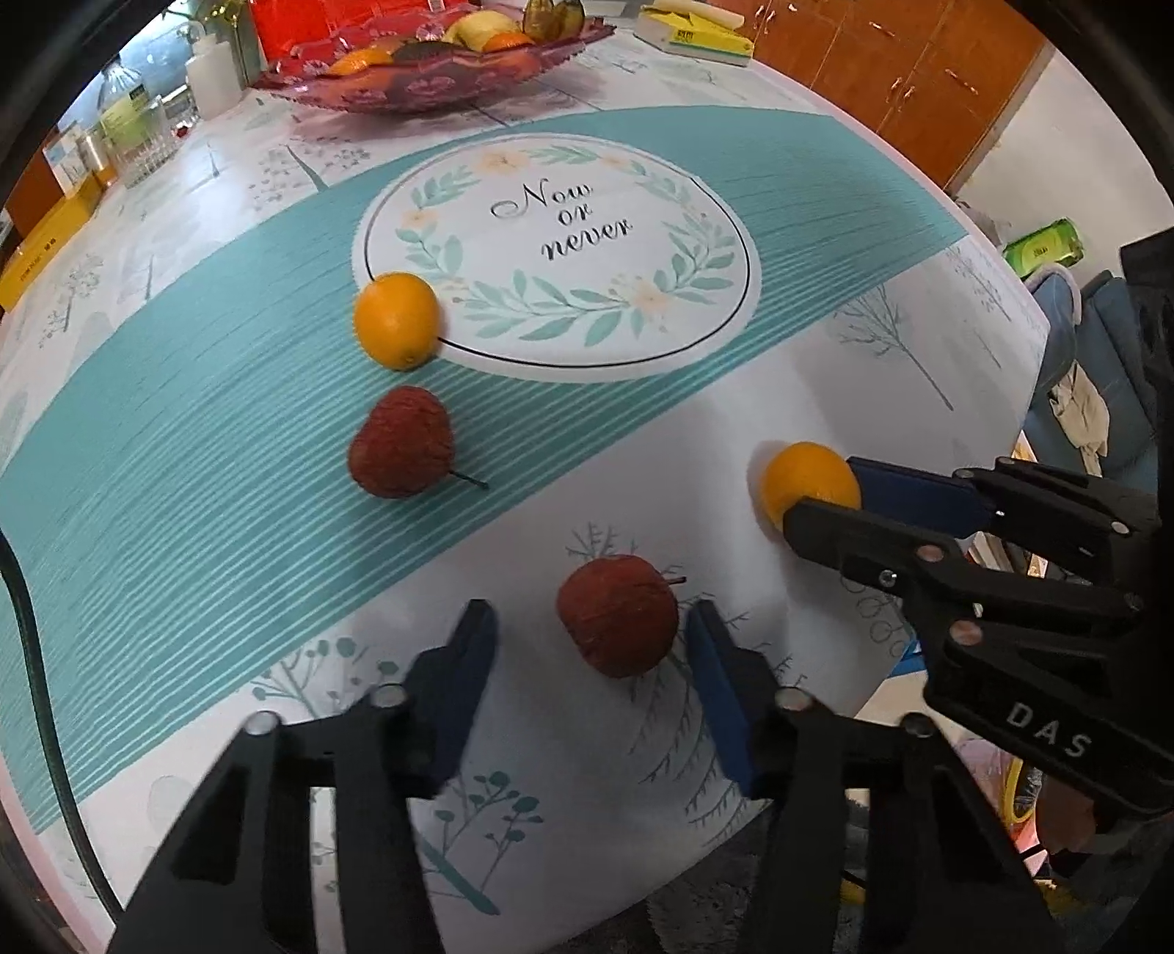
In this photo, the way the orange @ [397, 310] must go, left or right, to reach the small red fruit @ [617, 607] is right.
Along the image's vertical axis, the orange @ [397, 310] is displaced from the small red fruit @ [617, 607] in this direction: up.
